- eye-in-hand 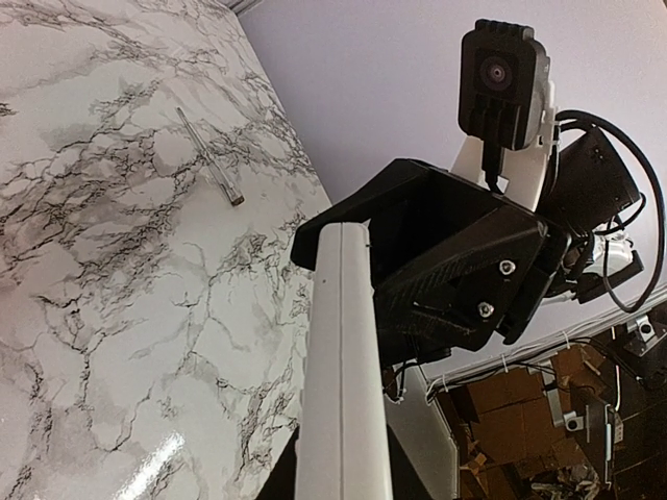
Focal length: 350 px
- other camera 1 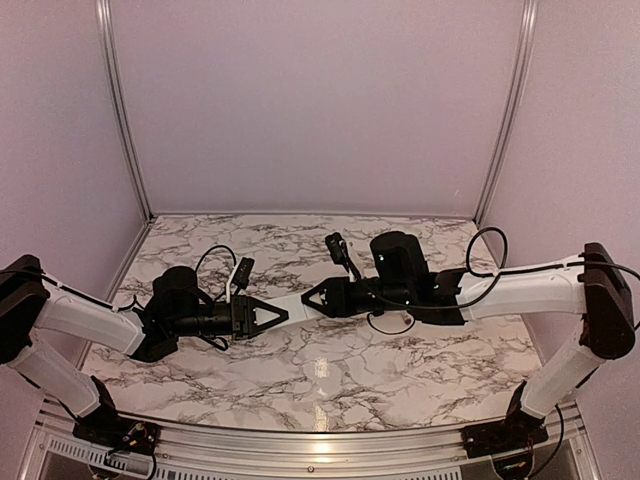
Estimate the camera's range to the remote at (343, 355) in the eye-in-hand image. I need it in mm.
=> 72 millimetres
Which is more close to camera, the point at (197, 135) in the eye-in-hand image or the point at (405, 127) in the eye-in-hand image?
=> the point at (197, 135) in the eye-in-hand image
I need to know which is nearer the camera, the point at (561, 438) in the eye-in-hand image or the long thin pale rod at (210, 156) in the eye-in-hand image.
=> the long thin pale rod at (210, 156) in the eye-in-hand image
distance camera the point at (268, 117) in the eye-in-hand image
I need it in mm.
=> 573 millimetres
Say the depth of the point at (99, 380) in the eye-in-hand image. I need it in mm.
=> 169 millimetres
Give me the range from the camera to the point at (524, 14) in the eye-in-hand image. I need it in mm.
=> 531 millimetres
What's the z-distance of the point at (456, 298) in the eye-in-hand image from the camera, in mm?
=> 149 millimetres
